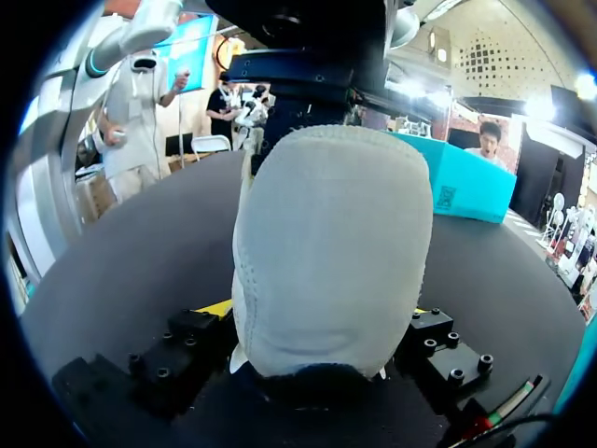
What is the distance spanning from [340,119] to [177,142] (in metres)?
2.923

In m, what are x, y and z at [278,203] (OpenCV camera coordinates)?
(-0.009, -0.007, 0.054)

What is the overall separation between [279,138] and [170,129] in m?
3.372

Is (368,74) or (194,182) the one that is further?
(194,182)

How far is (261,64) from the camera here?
0.079m

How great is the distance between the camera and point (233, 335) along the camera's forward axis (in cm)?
7.8

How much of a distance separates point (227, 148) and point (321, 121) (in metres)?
1.857

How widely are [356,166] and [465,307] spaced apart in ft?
0.614

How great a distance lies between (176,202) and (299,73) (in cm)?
32.0

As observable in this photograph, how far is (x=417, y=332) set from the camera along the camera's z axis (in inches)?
2.52

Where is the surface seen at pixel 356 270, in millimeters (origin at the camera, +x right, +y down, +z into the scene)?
(13, 11, 53)

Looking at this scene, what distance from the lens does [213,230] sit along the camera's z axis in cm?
22.5

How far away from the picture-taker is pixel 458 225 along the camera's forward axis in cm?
30.2

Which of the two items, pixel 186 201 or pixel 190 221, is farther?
pixel 186 201

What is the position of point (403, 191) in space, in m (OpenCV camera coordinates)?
(0.026, -0.011, 0.052)

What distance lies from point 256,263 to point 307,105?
0.279ft

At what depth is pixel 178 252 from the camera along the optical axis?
178 millimetres

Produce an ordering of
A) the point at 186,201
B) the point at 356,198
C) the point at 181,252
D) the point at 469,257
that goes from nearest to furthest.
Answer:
the point at 356,198, the point at 181,252, the point at 469,257, the point at 186,201

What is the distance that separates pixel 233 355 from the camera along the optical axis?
0.073 metres

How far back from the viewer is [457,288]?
0.160 metres

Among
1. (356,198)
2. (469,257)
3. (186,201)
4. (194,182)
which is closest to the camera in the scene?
(356,198)

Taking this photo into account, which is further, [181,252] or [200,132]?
[200,132]

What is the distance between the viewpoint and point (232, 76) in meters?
0.084
